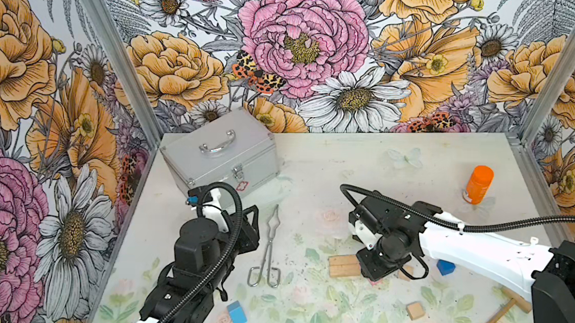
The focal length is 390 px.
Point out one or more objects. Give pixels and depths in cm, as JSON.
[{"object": "orange plastic bottle", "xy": [482, 176], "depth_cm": 101.5}, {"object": "metal tongs", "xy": [273, 272], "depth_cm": 93.2}]
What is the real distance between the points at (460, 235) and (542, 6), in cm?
72.1
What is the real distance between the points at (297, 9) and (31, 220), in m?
0.73
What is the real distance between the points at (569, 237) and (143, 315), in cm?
106.0
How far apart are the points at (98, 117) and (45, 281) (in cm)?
39.7
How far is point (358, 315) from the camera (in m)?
0.88
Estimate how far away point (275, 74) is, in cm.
108.7
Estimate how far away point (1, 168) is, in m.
0.67
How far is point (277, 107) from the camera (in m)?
1.19
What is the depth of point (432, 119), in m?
1.24
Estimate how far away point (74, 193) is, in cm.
86.0
